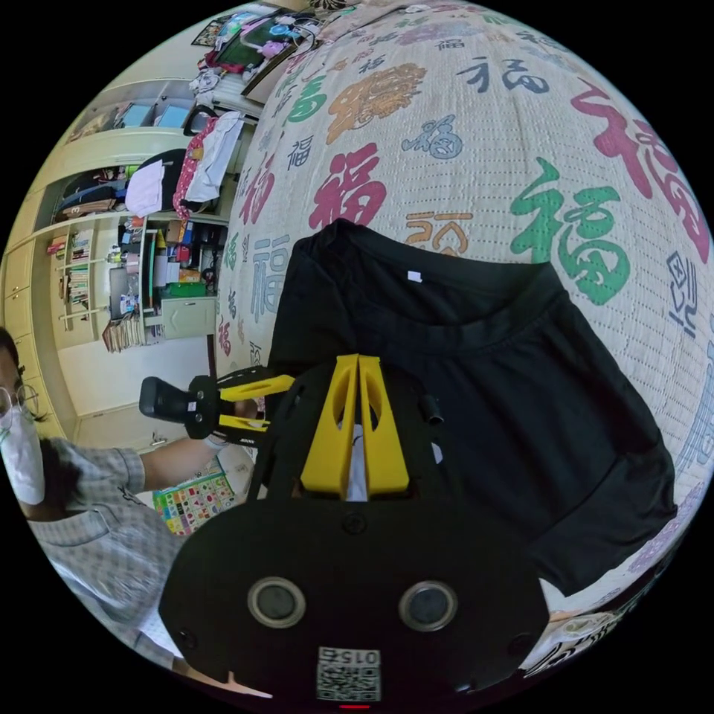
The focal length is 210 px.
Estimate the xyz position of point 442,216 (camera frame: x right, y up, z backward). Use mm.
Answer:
(70, 121, -139)

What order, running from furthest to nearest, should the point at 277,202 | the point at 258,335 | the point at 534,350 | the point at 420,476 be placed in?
1. the point at 258,335
2. the point at 277,202
3. the point at 534,350
4. the point at 420,476

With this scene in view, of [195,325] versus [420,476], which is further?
[195,325]

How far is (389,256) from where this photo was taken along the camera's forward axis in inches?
6.82

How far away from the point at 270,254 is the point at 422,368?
314mm

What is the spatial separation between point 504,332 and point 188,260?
2.473 m

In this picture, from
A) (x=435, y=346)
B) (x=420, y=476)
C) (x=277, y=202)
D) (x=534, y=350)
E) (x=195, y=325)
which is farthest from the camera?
(x=195, y=325)

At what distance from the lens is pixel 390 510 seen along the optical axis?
0.154 feet

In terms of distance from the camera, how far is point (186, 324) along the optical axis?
5.103 ft

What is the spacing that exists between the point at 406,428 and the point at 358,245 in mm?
182

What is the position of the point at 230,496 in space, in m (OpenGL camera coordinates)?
(-0.952, -0.992, -1.205)

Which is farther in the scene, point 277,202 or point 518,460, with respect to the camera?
point 277,202

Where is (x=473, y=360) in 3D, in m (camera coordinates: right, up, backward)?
(0.084, 0.002, -0.139)

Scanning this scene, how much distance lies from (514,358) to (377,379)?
3.86 inches

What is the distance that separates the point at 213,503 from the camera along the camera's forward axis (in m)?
1.098

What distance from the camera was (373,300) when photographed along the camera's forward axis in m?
0.195

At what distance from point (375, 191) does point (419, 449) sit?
23.1cm

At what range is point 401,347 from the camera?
0.601 ft

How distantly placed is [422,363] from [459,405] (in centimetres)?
4.6

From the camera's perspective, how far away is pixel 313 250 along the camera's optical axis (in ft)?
0.723

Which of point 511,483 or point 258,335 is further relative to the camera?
point 258,335

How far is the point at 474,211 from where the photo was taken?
0.121m

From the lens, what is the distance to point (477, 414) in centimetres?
14.6
